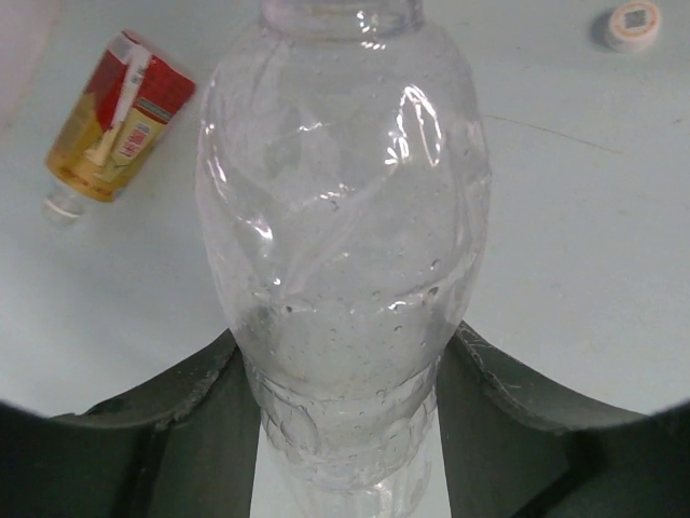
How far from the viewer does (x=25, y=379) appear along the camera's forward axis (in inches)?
18.25

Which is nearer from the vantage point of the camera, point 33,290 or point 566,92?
point 566,92

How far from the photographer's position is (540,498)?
0.059 metres

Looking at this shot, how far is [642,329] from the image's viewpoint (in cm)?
26.9

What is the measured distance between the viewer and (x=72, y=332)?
17.68 inches

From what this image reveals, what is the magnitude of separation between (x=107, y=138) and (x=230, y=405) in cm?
36.7

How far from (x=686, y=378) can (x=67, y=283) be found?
0.514 metres

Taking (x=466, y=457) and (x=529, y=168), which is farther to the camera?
(x=529, y=168)

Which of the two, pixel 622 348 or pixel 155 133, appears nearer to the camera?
pixel 622 348

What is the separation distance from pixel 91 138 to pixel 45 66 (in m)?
0.227

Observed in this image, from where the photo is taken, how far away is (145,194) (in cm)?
44.2

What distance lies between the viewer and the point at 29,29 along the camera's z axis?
1.787 ft

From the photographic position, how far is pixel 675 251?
269mm

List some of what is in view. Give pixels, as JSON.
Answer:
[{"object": "clear bottle", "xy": [344, 247]}]

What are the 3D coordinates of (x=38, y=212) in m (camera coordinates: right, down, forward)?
(-0.324, -0.050, 0.499)

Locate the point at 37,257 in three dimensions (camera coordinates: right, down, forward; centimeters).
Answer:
(-31.8, -0.2, 48.8)

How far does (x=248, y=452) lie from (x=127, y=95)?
359 millimetres

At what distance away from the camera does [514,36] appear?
12.96 inches
